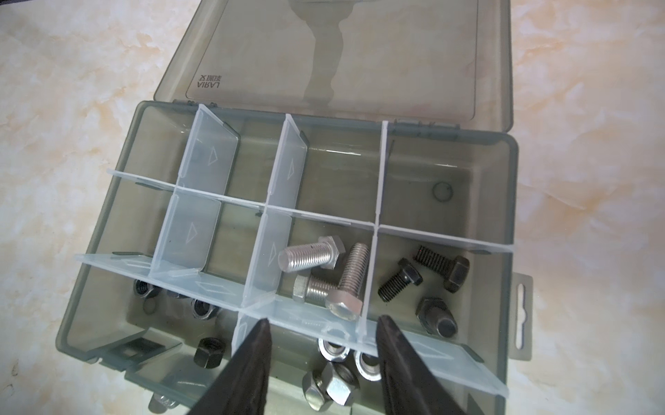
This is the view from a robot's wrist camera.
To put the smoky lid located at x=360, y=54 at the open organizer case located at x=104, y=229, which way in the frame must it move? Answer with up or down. down
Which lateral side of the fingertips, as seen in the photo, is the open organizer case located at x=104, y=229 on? left
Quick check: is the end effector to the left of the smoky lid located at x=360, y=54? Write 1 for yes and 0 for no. 1
